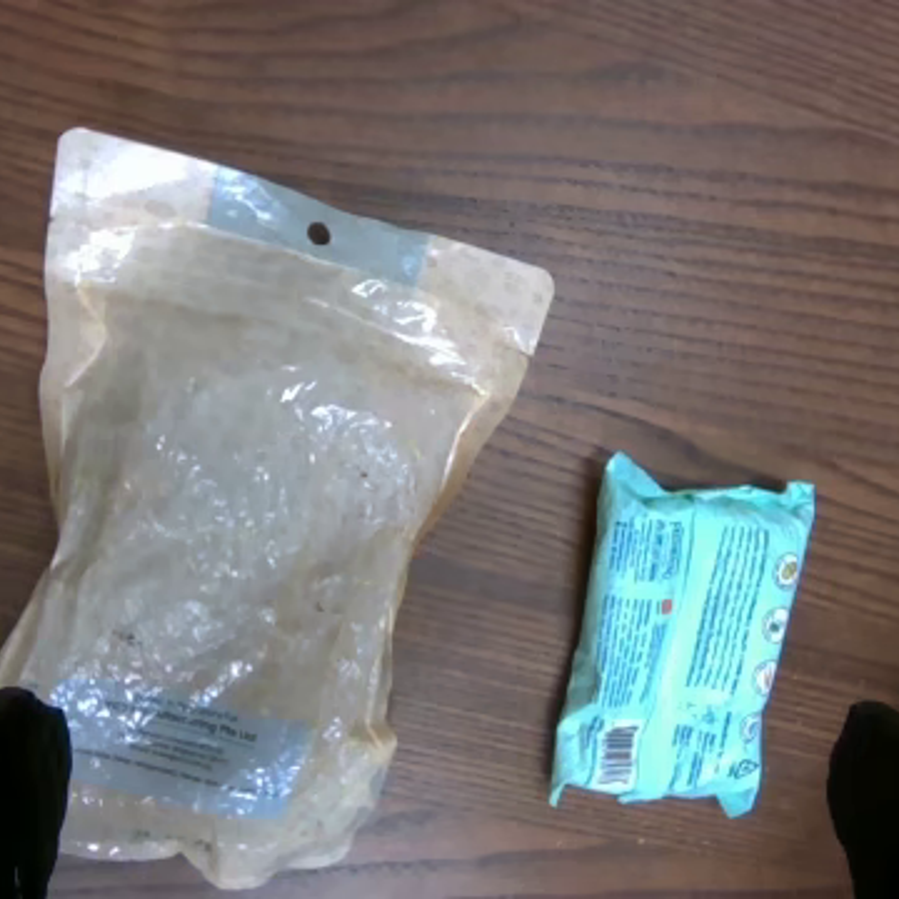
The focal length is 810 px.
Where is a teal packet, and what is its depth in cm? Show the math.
Position in the image: (700, 548)
Edges: (654, 798), (709, 491)
Span in pixels = √((709 - 654)² + (798 - 491)²) = 312 px
Real span ≈ 11.5 cm
Depth = focal length × real span / span in pixels = 810 × 11.5 / 312 = 29.9 cm
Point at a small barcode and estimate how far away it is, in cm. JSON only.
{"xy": [618, 752], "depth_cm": 28.8}
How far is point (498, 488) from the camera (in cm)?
29.2
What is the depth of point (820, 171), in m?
0.299
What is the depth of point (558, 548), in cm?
29.7
